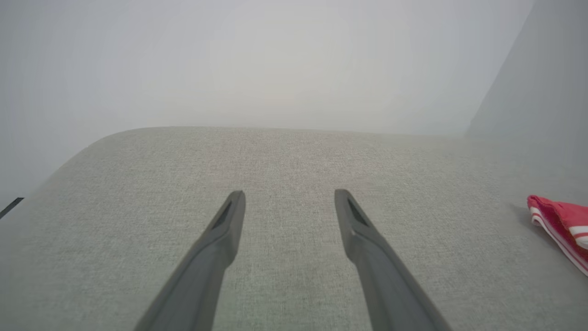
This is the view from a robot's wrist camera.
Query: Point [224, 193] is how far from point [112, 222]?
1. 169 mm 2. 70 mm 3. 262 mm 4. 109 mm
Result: 4
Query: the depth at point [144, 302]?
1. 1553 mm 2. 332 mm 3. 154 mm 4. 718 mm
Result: 3
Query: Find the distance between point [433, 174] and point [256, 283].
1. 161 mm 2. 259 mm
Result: 2
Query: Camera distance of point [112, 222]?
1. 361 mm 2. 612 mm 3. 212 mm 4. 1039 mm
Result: 3
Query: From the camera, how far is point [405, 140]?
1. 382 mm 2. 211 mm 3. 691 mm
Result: 1
